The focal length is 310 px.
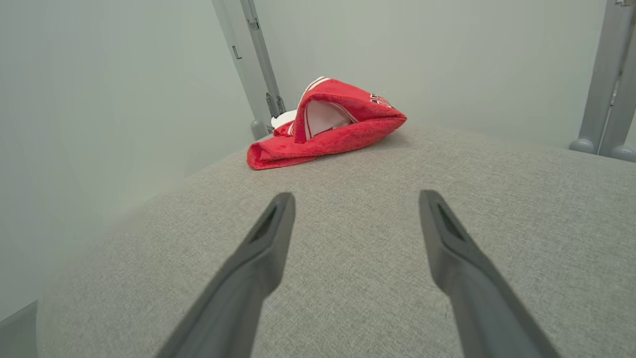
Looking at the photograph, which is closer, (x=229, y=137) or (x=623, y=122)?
(x=623, y=122)

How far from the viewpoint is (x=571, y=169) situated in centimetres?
28.1

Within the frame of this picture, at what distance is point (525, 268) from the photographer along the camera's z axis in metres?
0.200

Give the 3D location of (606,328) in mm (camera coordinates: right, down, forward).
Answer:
(162, 84, 156)

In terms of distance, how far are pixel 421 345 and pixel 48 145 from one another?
835 millimetres

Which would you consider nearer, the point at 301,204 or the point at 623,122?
the point at 301,204

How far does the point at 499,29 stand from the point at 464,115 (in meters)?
0.195

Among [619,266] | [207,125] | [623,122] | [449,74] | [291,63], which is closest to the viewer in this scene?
[619,266]

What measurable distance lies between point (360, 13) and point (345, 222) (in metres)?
0.673

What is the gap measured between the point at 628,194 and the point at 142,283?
439 millimetres

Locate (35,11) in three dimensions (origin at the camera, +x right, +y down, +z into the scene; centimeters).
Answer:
(-55.4, -32.9, 61.7)

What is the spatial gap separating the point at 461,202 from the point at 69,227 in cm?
86.3

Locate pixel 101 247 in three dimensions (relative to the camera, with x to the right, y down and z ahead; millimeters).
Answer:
(-249, 80, 373)

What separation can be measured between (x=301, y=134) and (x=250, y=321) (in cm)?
35.9

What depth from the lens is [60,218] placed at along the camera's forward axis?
2.424 feet

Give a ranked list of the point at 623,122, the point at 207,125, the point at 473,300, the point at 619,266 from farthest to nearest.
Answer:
the point at 207,125, the point at 623,122, the point at 619,266, the point at 473,300

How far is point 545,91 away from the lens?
546mm

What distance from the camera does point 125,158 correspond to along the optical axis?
0.789 metres

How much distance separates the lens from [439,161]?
1.104ft

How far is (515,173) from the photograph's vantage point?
29.2cm

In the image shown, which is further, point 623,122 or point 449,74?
point 449,74

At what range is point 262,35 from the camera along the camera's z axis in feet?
3.689

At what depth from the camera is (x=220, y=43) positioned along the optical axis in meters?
0.857
